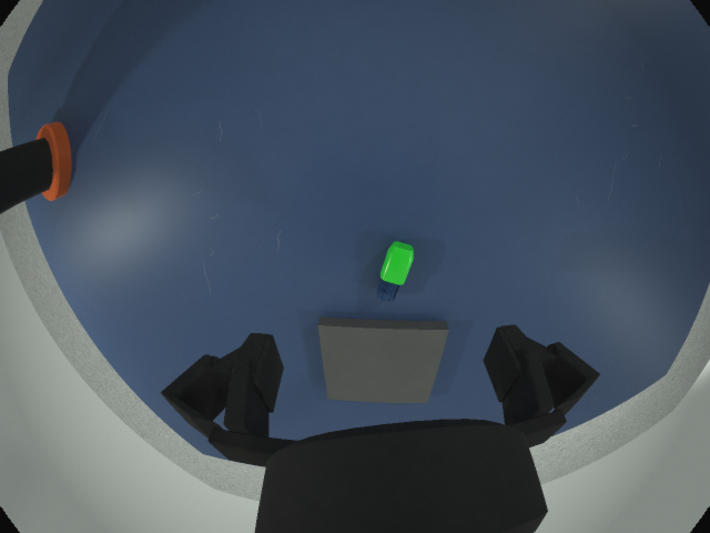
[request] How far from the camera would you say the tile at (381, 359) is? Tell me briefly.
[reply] In camera coordinates, the tile at (381, 359) has a depth of 20.0cm.
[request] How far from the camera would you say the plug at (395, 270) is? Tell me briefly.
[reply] In camera coordinates, the plug at (395, 270) has a depth of 16.0cm.
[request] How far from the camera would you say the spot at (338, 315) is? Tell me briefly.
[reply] In camera coordinates, the spot at (338, 315) has a depth of 19.6cm.
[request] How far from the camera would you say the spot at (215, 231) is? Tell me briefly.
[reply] In camera coordinates, the spot at (215, 231) has a depth of 17.3cm.
